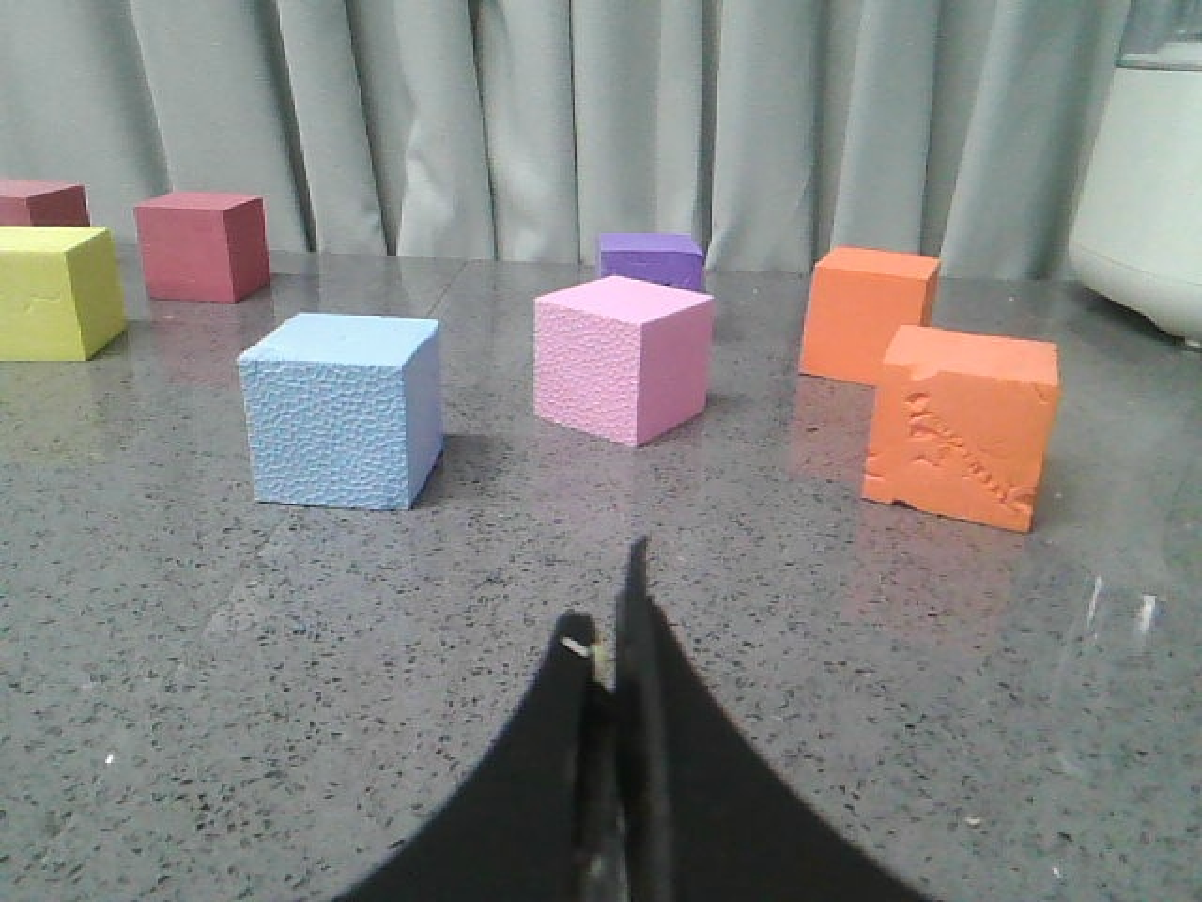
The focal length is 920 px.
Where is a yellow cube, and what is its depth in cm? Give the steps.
Location: (61, 280)
Edges: (62, 228), (62, 359)
Apparent size = 359 - 228 = 131 px
Physical size: about 7.3 cm
Distance from the camera = focal length * physical size / apparent size = 920 * 7.3 / 131 = 51.3 cm
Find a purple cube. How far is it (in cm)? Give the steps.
Location: (662, 258)
Edges: (598, 262), (703, 262)
Apparent size = 703 - 598 = 105 px
Physical size: about 6.1 cm
Distance from the camera = focal length * physical size / apparent size = 920 * 6.1 / 105 = 53.4 cm
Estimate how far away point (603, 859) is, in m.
0.087
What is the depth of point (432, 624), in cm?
28.9
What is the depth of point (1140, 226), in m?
0.577
